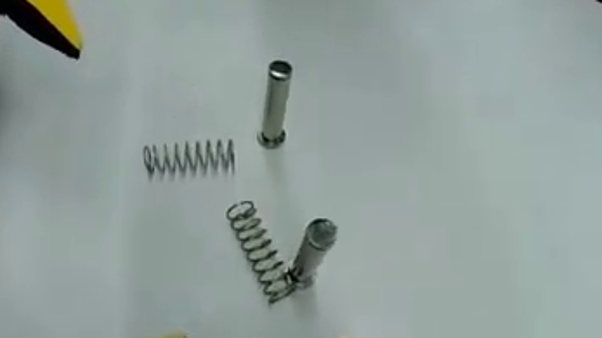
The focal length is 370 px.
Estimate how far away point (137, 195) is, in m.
0.201
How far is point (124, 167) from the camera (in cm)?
21.0
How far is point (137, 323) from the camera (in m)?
0.167
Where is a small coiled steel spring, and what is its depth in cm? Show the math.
Pixel: (250, 233)
Opposite edges: (236, 203), (283, 296)
Apparent size = √((283 − 236)² + (296 − 203)²) = 104 px
Actual size ≈ 5.6 cm
Depth = focal length × actual size ÷ apparent size = 370 × 5.6 ÷ 104 = 19.9 cm
